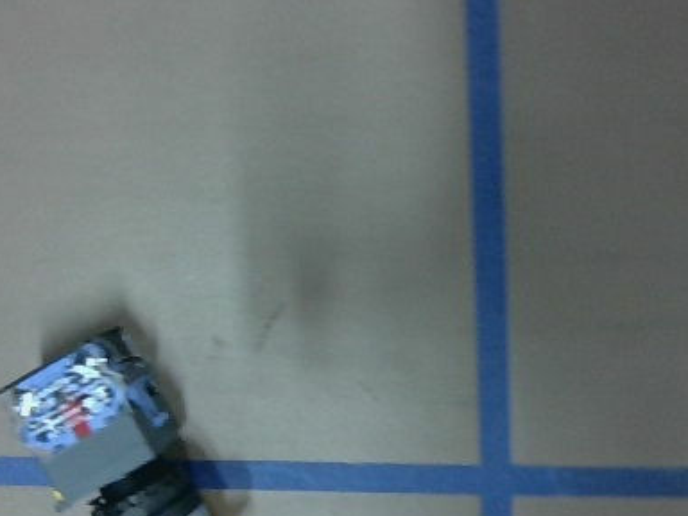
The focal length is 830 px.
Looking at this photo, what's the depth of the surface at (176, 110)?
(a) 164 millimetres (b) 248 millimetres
b
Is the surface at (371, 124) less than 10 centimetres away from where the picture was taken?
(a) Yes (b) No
b
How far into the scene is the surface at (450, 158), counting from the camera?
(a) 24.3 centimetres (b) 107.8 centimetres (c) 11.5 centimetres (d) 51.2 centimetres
a
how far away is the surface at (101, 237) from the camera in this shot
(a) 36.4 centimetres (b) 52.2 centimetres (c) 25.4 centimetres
c
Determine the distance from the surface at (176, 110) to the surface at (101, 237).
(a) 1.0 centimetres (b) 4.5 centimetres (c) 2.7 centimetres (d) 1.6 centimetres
b
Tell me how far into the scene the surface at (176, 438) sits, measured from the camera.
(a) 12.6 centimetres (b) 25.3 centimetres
b
